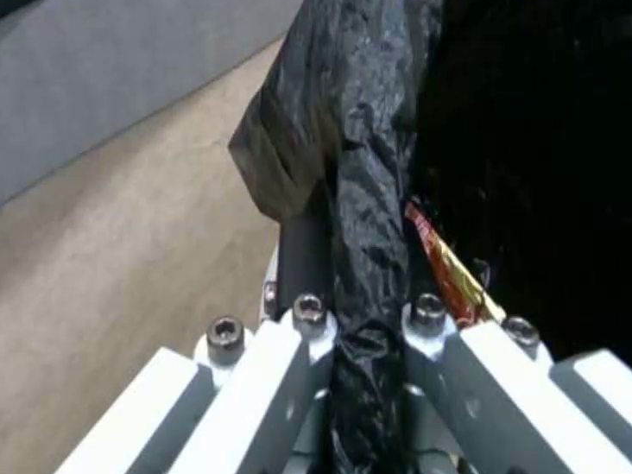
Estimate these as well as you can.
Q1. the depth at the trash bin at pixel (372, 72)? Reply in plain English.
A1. Along the camera's viewing axis, the trash bin at pixel (372, 72) is 11.1 centimeters out.

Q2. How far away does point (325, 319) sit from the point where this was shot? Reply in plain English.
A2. From the lens, point (325, 319) is about 10.0 centimeters away.

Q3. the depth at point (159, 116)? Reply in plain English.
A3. In this image, the depth of point (159, 116) is roughly 58.1 centimeters.

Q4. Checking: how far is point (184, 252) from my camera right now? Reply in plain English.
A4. In camera coordinates, point (184, 252) has a depth of 49.8 centimeters.

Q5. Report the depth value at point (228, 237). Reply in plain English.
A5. The distance between the camera and point (228, 237) comes out to 51.6 centimeters.

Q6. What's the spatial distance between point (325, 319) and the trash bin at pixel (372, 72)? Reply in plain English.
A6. From point (325, 319) to the trash bin at pixel (372, 72) it is 5.1 centimeters.

